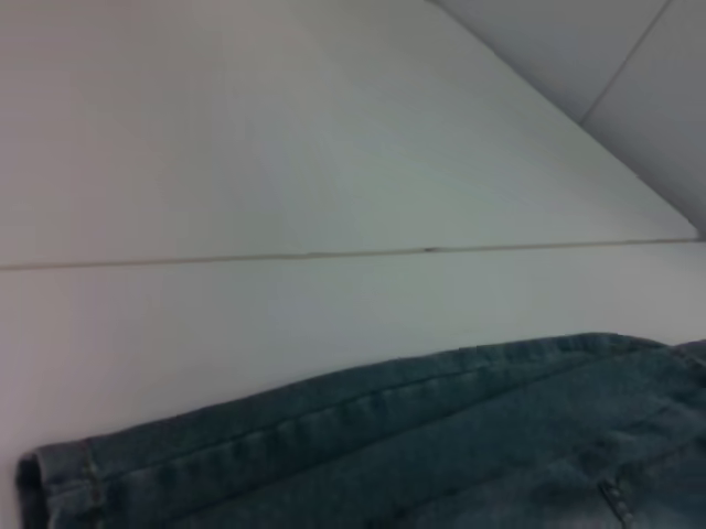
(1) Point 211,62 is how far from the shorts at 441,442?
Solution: 38 cm
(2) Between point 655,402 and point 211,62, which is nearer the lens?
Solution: Point 655,402
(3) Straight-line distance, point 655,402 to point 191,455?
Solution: 30 cm
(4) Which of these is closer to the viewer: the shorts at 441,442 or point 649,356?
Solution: The shorts at 441,442
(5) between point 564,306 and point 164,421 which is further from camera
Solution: Point 564,306
